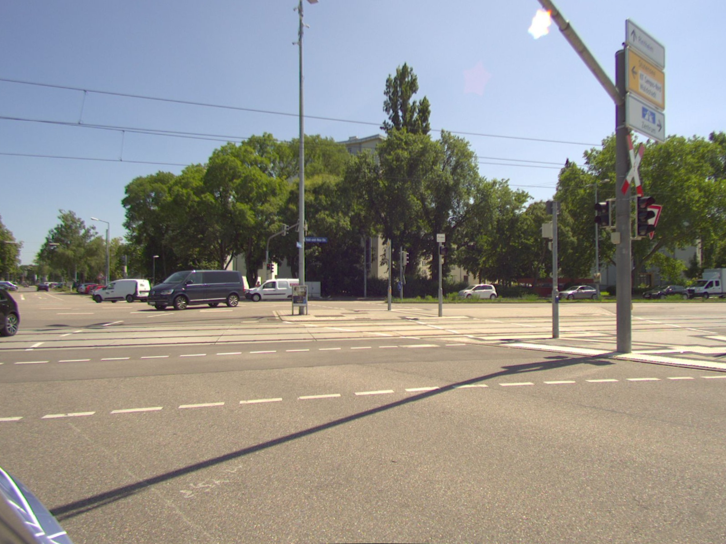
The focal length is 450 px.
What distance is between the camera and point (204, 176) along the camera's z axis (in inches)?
1881

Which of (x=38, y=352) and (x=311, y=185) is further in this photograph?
(x=311, y=185)

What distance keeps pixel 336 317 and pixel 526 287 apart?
37.5 m

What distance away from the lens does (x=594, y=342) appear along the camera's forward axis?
35.8ft

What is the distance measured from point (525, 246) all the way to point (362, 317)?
34386 millimetres

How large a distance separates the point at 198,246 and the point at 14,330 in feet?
150

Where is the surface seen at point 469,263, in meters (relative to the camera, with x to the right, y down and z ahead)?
(17.00, -1.38, 71.20)

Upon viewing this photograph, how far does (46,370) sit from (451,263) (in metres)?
41.0

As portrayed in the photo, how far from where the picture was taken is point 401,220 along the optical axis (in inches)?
1572

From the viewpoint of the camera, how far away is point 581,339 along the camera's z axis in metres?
11.7

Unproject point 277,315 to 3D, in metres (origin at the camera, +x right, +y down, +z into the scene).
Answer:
(-3.77, 1.89, 20.22)

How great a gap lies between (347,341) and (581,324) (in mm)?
9881

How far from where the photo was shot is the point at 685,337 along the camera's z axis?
12029 mm

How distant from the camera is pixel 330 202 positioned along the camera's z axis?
4039 cm

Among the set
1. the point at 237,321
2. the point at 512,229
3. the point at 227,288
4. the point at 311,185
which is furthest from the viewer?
the point at 512,229

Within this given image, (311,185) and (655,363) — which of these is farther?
(311,185)

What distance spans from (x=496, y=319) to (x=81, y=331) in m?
15.3

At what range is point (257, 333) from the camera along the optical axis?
13780mm

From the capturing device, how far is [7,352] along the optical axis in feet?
33.5

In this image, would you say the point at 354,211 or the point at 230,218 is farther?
the point at 230,218

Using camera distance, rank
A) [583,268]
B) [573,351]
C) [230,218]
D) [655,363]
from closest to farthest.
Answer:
[655,363] → [573,351] → [230,218] → [583,268]

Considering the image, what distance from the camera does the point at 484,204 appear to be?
43845 millimetres

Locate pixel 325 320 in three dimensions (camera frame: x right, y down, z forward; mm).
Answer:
(-1474, 1889, 18042)
